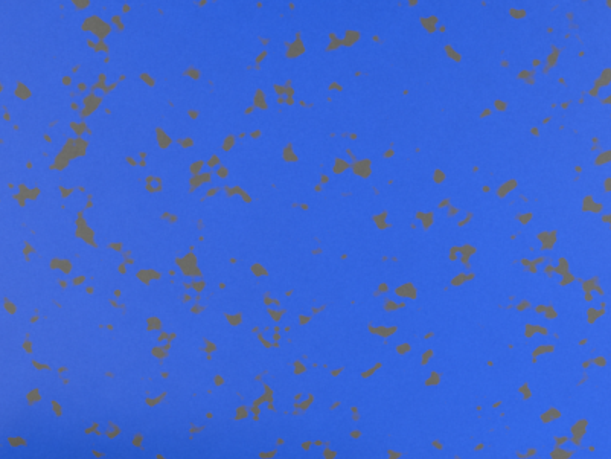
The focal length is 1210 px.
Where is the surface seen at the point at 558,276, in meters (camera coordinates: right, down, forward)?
(0.044, 0.008, 0.216)

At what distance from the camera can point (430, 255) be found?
214 mm

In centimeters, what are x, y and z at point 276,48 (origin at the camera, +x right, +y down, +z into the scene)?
(-0.5, -3.0, 19.9)

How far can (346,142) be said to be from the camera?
0.205 m

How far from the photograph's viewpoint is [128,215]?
0.211m

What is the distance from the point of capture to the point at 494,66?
200 mm

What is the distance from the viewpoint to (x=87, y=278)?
0.710ft

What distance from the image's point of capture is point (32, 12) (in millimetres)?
196

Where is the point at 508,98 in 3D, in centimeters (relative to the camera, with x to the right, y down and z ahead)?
(3.3, -2.2, 20.2)

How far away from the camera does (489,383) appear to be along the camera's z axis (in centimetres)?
22.5

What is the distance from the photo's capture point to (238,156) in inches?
8.13

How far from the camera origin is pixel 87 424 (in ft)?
0.753
